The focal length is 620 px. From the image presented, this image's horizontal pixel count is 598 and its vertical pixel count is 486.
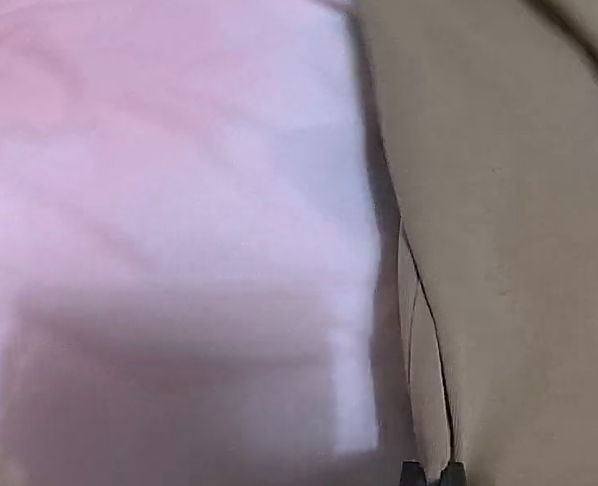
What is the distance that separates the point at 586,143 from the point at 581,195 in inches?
0.90

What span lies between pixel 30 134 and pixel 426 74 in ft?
0.466

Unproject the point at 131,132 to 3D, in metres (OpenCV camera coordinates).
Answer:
(-0.059, -0.039, 0.207)

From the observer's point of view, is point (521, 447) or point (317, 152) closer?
point (521, 447)

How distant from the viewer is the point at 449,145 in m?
0.198

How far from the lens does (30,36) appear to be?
0.226m

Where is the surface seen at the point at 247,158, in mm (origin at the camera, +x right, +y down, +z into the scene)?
(-17, -28, 204)

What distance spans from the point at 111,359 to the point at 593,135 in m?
0.182

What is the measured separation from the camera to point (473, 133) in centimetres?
20.1

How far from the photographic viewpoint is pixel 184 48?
0.222 m

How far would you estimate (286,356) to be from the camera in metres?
0.179

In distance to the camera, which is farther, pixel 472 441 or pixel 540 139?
pixel 540 139

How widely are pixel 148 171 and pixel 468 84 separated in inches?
4.49

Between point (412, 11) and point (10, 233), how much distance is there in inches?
6.47

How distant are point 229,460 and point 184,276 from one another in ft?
0.185

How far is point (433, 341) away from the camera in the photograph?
0.165m

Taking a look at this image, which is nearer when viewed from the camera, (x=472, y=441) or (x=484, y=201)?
(x=472, y=441)

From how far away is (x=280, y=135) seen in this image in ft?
0.684

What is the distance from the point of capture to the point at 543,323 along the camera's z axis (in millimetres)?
174

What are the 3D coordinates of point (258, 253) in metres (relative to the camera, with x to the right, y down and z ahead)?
(-0.013, 0.003, 0.191)

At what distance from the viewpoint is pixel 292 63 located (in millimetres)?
221
